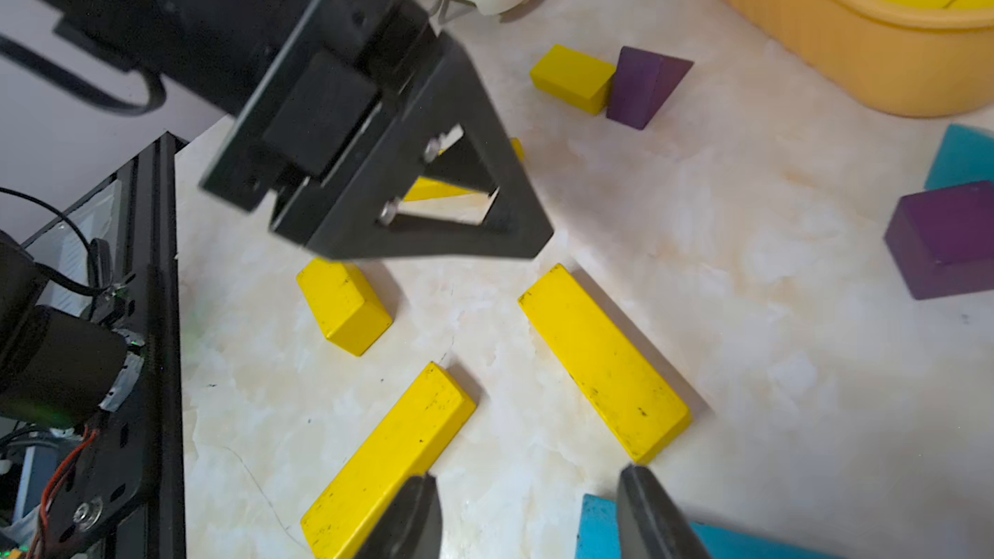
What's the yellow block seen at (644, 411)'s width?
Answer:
~3 cm
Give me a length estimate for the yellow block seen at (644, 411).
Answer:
~9 cm
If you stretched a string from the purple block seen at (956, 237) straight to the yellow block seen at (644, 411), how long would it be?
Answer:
~13 cm
